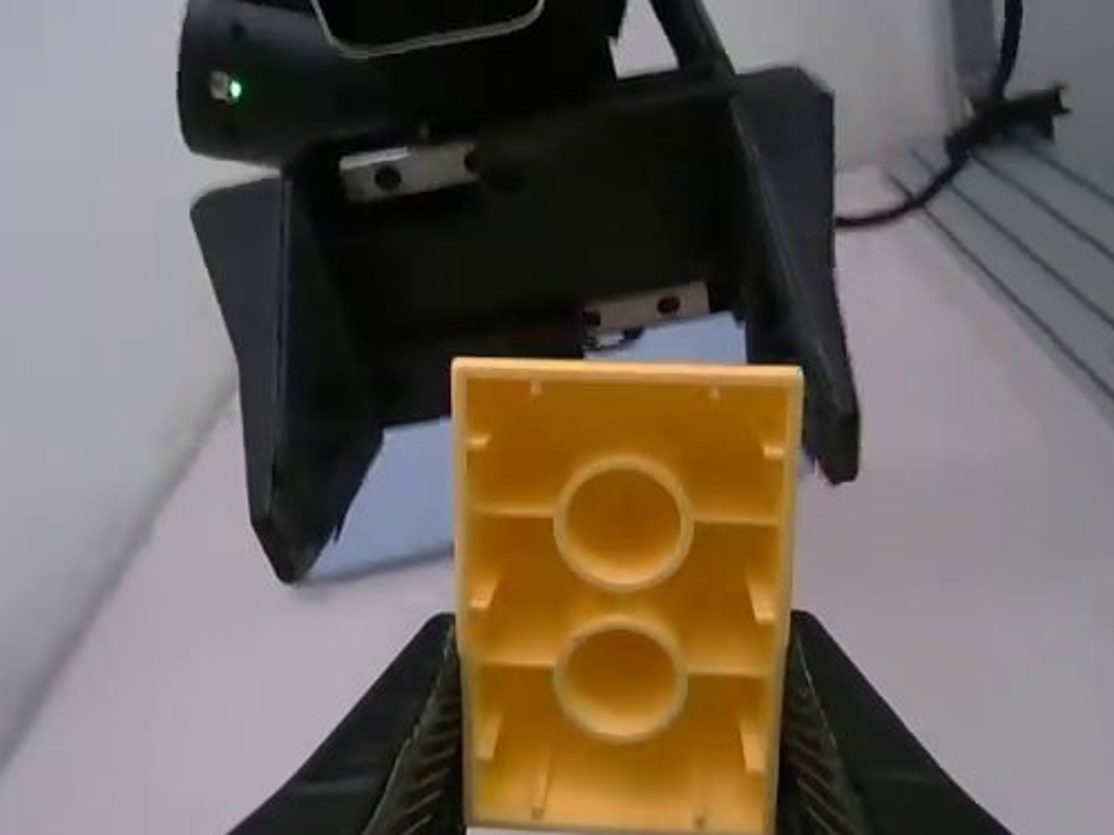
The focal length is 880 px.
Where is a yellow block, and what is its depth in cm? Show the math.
Pixel: (623, 490)
Endpoints: (458, 595), (789, 604)
Span in pixels = sqrt((789 - 458)^2 + (604 - 595)^2) = 331 px
True span: about 3.1 cm
Depth = focal length * true span / span in pixels = 880 * 3.1 / 331 = 8.2 cm
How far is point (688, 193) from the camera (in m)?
0.189
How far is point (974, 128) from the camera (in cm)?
89.1
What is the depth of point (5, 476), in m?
0.590
